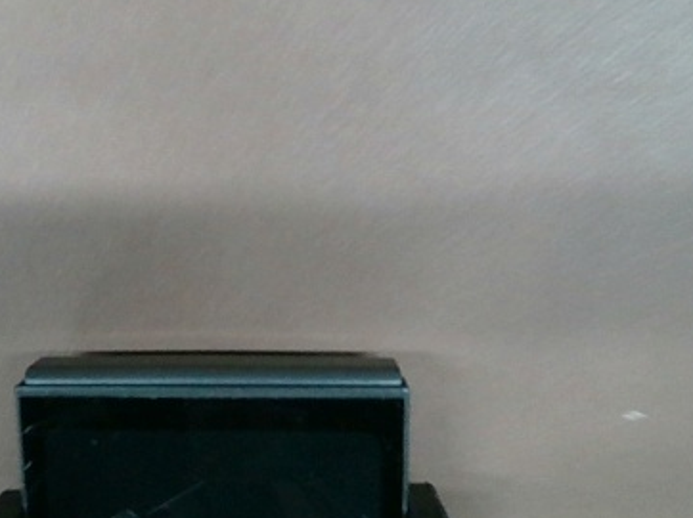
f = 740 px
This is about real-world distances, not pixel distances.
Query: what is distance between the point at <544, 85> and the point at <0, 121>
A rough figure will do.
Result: 109 mm
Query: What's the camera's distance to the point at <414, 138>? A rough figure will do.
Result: 150 mm
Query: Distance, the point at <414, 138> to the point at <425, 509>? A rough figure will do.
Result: 72 mm
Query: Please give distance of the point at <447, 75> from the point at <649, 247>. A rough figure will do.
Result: 54 mm
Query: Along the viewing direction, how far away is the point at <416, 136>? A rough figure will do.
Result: 150 mm
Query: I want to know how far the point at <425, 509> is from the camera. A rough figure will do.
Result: 143 mm
